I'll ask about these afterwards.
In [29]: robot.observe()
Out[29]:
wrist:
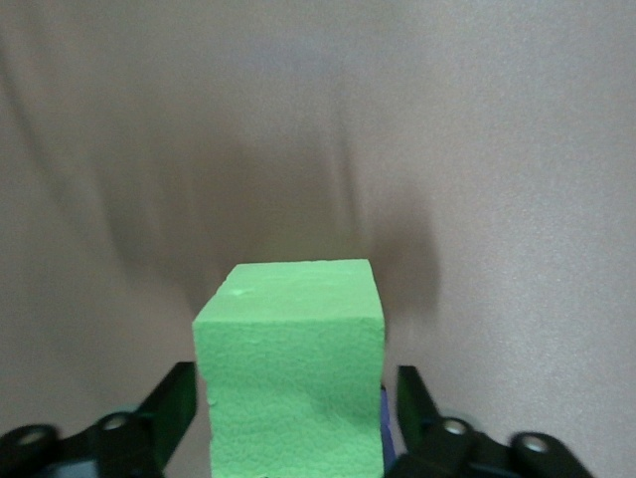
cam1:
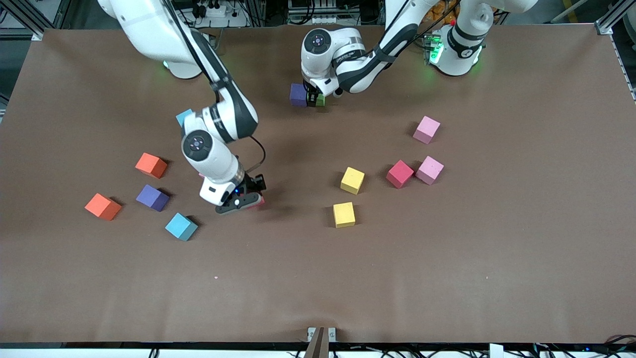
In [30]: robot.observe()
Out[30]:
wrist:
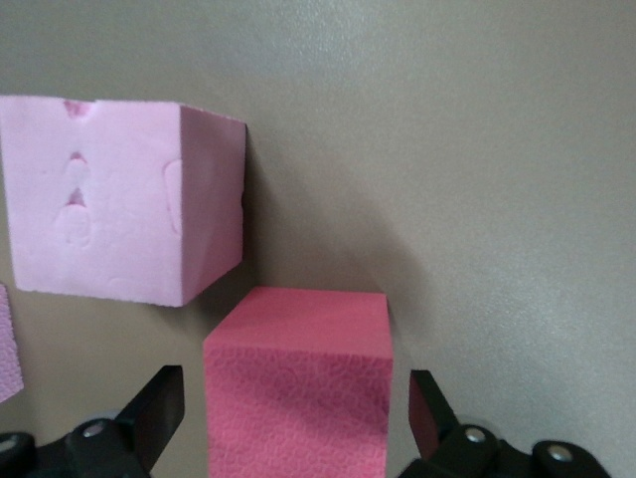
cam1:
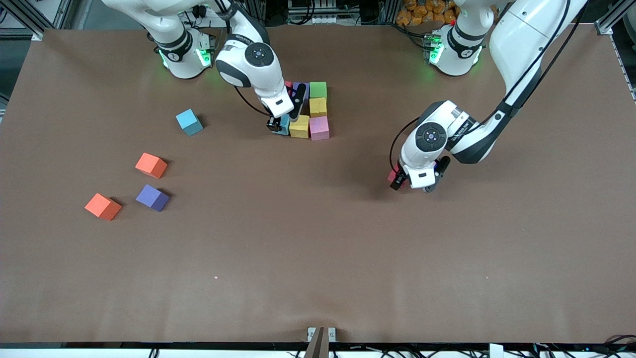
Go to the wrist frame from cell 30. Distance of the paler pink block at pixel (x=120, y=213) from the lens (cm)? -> 12 cm
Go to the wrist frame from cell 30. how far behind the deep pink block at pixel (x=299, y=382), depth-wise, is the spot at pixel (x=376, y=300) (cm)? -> 4 cm
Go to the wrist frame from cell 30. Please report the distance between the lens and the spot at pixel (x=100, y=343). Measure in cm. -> 20 cm
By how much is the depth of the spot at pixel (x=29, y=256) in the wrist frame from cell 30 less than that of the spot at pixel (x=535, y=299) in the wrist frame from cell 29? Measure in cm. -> 4 cm
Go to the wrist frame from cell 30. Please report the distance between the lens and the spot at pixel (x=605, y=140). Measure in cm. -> 15 cm
